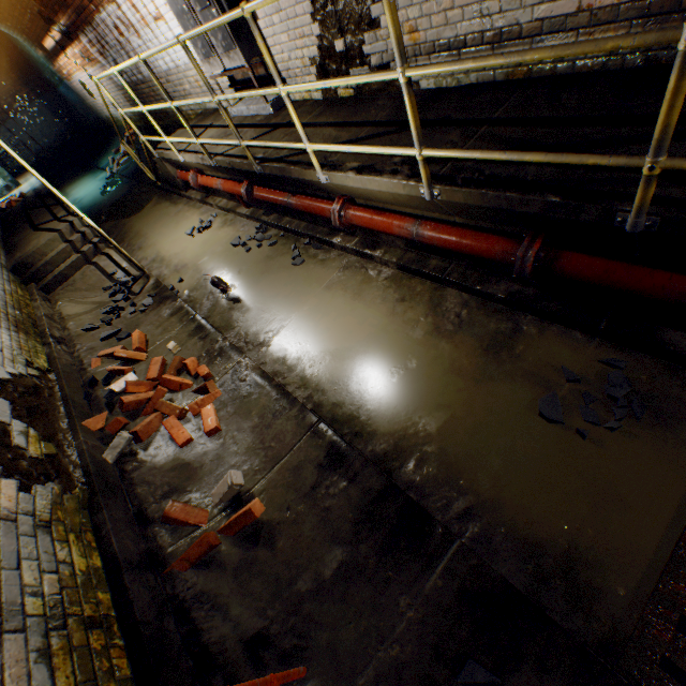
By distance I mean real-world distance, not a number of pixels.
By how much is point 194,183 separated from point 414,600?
22.3 ft

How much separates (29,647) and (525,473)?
252 cm

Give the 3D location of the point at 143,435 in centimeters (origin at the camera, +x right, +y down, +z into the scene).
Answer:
(-170, 79, 292)

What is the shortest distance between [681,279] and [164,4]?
7.40m

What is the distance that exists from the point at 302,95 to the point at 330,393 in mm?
4248

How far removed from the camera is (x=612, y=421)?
2.04 meters

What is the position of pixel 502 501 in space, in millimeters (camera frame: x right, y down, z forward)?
(954, 948, 2057)

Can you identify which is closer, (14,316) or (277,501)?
(277,501)

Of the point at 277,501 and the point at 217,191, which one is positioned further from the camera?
the point at 217,191

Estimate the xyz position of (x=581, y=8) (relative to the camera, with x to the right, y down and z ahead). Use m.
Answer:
(1.59, -2.24, 2.29)

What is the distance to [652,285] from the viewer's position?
6.37 feet

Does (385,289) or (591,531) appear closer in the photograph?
(591,531)

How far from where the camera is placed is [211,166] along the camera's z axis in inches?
205

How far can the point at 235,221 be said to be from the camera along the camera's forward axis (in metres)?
5.73

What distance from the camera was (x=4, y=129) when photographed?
1476 cm

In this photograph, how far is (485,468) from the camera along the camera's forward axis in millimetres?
2191

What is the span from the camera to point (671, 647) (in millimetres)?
1489

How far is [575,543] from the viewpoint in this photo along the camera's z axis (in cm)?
182

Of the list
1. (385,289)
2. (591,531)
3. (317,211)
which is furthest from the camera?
(317,211)

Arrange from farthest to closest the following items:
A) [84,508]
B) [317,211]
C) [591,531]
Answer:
[317,211]
[84,508]
[591,531]

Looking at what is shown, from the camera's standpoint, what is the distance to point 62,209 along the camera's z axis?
6.65 metres

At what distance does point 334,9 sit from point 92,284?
5137 millimetres

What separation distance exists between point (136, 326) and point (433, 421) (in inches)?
160
